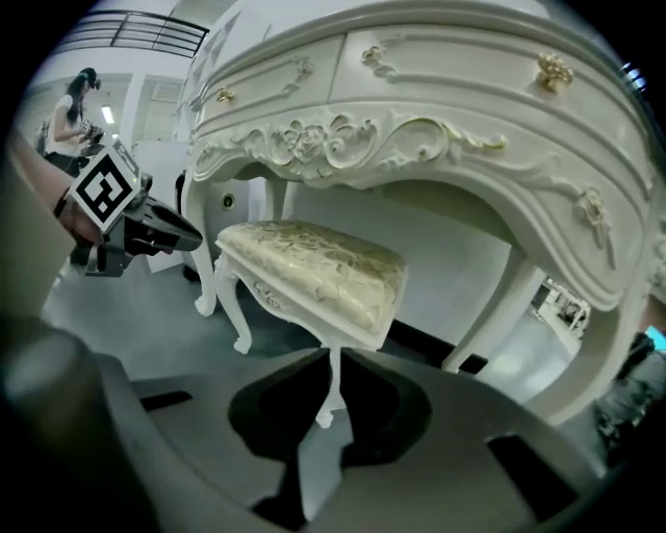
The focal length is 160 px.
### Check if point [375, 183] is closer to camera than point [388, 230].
yes

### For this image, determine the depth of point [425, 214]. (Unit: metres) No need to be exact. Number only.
0.45

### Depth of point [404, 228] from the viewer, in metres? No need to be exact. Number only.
0.49

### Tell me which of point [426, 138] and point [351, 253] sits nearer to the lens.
point [426, 138]

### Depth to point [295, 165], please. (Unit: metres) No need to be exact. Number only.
0.15

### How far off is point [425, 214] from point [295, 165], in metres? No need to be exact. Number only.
0.45

